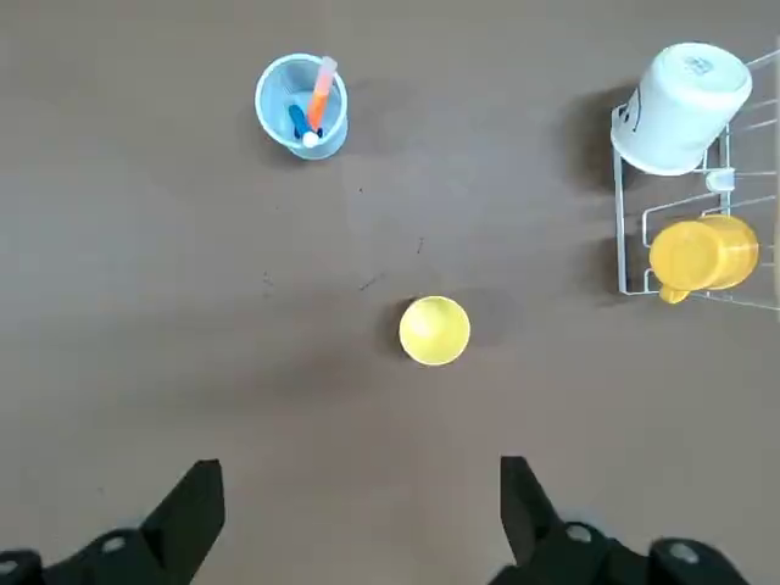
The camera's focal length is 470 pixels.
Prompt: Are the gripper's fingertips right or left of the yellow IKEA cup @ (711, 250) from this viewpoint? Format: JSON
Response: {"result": "left"}

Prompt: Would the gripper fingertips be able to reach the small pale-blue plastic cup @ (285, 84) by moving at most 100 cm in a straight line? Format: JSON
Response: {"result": true}

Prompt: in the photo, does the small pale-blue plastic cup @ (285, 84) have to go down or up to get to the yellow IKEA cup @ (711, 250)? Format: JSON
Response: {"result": "down"}

